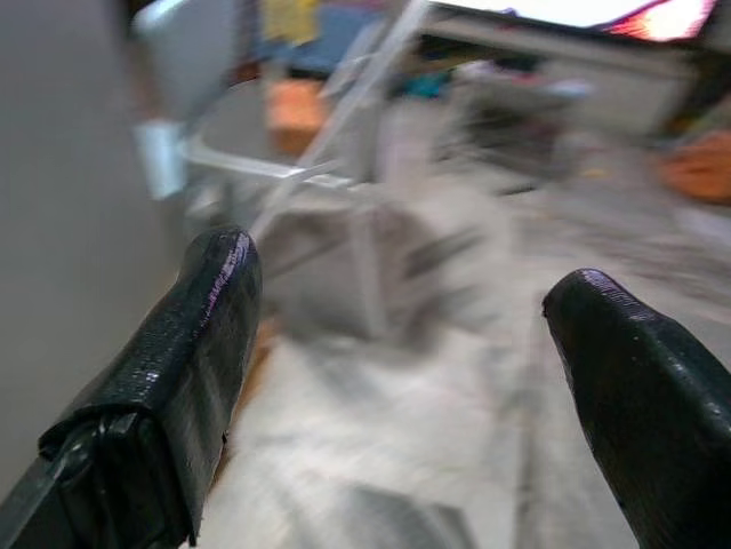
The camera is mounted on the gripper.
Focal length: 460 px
Query: What's the range from the camera to the spot at pixel [369, 461]? Give it in inches.
Result: roughly 33.0 in
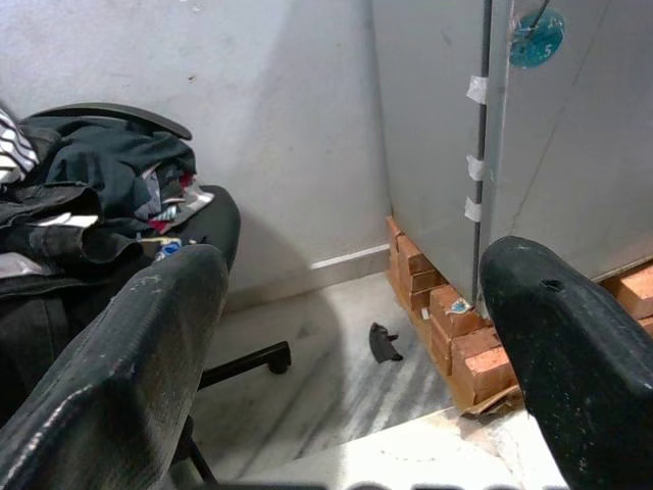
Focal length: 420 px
Query: What's the range from the camera to the spot at pixel [293, 186]? Give it in inches.
Result: roughly 41.0 in
